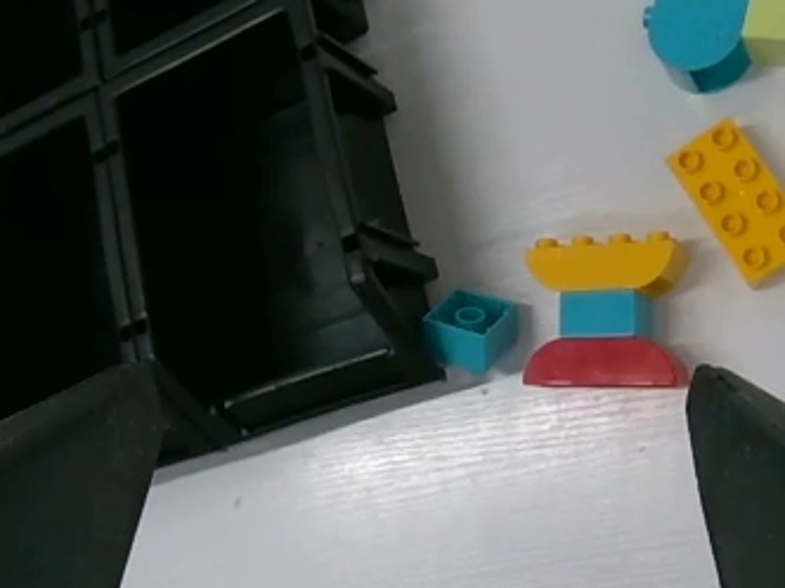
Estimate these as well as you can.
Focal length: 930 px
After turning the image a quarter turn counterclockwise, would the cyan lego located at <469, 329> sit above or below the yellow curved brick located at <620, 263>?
below
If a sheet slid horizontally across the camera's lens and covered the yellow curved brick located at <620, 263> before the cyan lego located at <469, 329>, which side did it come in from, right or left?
right
